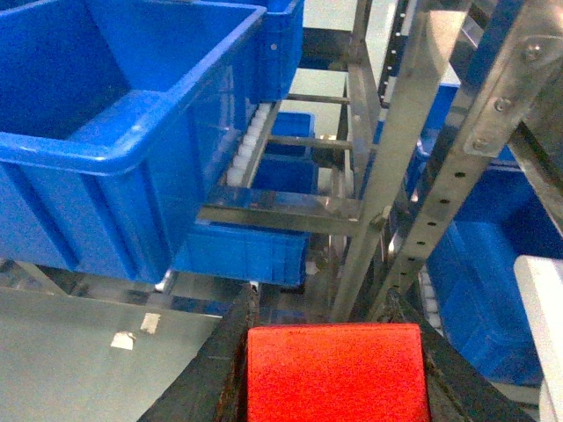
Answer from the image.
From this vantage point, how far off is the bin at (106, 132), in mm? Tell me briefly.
It's about 593 millimeters away.

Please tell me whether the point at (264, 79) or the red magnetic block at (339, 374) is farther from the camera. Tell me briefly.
The point at (264, 79) is farther.

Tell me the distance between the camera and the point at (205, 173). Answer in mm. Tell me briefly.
446 millimeters, roughly.

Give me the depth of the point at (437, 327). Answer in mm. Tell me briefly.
Maybe 732 millimeters.

